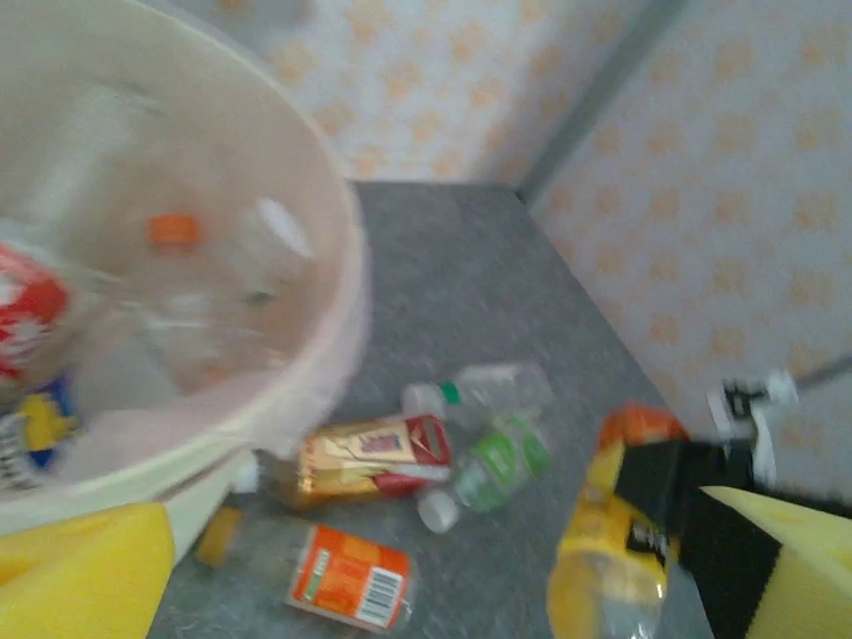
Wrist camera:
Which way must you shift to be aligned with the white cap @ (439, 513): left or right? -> Right for the white cap @ (439, 513).
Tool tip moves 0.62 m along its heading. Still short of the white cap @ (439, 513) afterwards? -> no
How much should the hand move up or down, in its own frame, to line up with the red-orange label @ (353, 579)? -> Shift 25.7 cm down.
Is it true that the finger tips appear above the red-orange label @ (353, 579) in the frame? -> Yes.
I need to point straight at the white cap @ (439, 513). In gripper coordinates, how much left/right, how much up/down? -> It's 1.2 cm right and 27.3 cm down in the gripper's frame.
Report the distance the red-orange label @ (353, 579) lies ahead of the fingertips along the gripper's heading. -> The red-orange label @ (353, 579): 18.4 cm.
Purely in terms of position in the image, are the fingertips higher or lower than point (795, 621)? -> In the image, the fingertips appear higher than point (795, 621).
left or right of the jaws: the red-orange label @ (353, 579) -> That's left.
